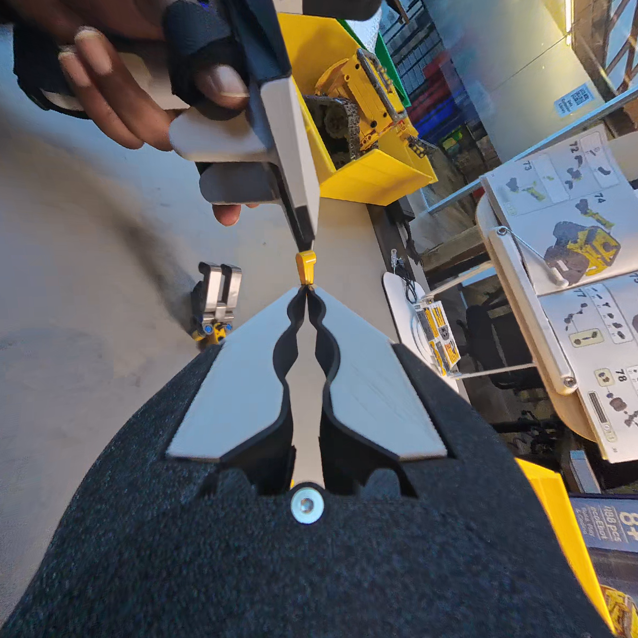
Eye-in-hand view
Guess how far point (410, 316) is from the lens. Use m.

0.485 m, roughly.

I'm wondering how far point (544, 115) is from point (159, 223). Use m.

It's about 4.689 m.

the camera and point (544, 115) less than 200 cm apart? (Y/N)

N

